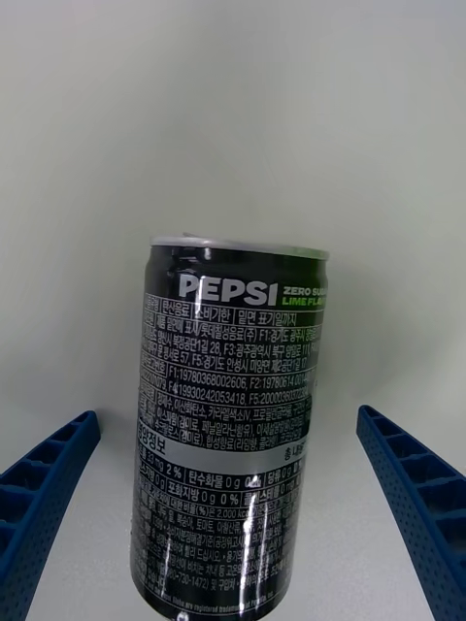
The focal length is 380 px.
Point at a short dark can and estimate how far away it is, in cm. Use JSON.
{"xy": [233, 417], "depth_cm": 9.3}
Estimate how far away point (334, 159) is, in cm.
14.8
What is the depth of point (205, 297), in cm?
9.1
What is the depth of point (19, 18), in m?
0.128
